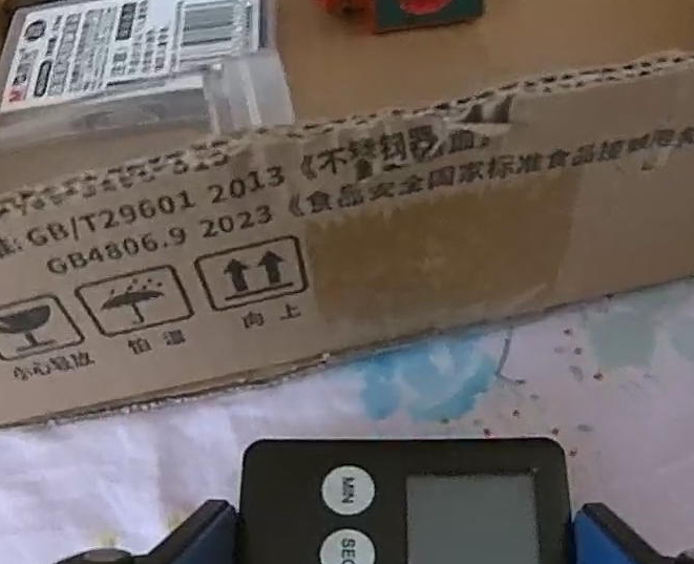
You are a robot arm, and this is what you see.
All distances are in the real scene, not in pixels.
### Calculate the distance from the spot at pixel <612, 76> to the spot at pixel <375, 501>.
9 cm

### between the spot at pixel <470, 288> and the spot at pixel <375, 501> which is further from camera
the spot at pixel <470, 288>

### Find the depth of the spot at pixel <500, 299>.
18 cm

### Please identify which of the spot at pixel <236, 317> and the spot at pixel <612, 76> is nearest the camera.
the spot at pixel <612, 76>

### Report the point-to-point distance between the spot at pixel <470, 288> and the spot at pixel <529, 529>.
6 cm

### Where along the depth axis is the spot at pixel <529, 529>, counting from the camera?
14 cm

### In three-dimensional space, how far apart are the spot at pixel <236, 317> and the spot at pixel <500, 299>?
6 cm

